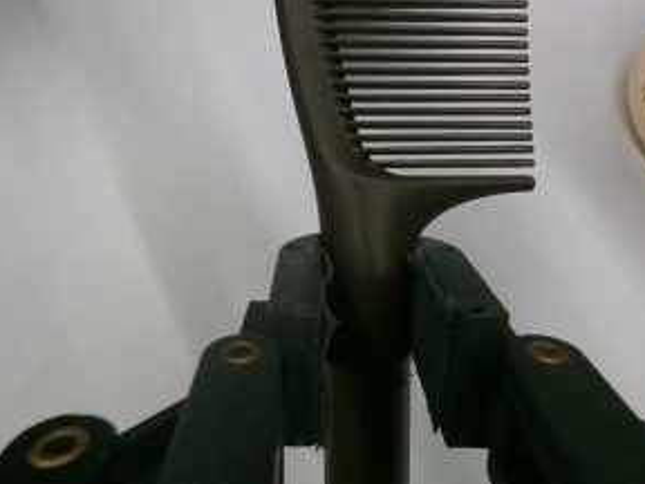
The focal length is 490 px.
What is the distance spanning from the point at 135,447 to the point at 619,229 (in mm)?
213

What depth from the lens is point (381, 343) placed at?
81 millimetres

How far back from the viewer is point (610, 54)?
242 millimetres

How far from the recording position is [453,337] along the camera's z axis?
0.066m

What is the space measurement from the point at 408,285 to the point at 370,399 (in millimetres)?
21

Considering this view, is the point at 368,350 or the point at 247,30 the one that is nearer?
the point at 368,350

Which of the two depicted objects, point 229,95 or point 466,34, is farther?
point 229,95

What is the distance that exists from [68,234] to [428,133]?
17.0cm

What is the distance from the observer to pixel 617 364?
18.8 cm

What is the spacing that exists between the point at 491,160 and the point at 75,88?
20.9cm

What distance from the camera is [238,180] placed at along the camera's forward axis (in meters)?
0.211

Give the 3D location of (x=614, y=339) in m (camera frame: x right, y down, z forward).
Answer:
(0.116, 0.039, 0.191)

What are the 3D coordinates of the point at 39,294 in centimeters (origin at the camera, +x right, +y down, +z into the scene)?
(-11.1, 2.1, 19.0)

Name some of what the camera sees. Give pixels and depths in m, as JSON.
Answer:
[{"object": "comb", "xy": [413, 104], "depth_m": 0.081}]

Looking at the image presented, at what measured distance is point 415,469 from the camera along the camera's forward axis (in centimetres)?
17.3

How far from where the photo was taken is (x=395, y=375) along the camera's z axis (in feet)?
0.273

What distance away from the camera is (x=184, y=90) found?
0.226 meters

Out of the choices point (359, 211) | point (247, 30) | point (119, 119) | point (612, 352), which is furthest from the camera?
point (247, 30)
